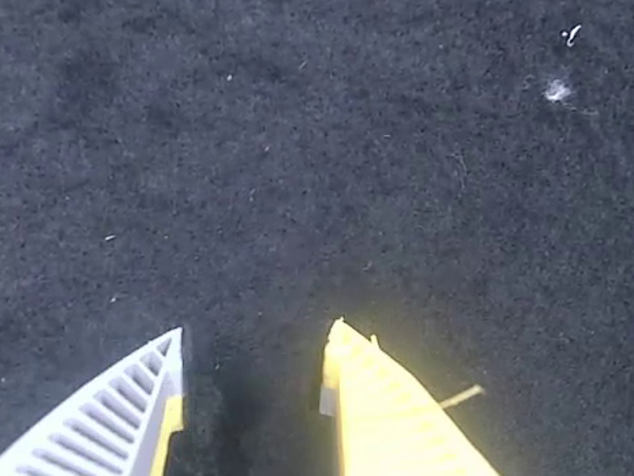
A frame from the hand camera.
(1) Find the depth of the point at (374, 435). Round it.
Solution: 10 centimeters.
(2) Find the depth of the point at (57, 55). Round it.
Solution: 14 centimeters.
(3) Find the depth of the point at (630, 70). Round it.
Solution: 20 centimeters.
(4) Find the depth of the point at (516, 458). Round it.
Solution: 18 centimeters.
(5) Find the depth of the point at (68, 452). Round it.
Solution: 9 centimeters.
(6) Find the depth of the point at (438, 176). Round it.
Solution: 18 centimeters.
